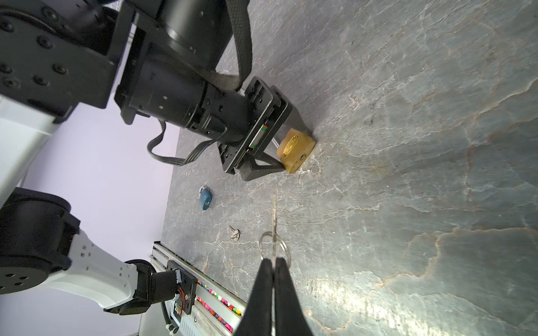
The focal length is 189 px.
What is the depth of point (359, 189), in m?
0.21
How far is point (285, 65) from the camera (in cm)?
35.3
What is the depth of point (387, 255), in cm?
18.2
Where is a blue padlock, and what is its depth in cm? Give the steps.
Location: (205, 198)
Edge pixels: (205, 186), (205, 209)
Apparent size = 209 - 186 = 23 px
True size ~ 5.6 cm
Depth = focal length * true size / apparent size = 189 * 5.6 / 23 = 46.0 cm
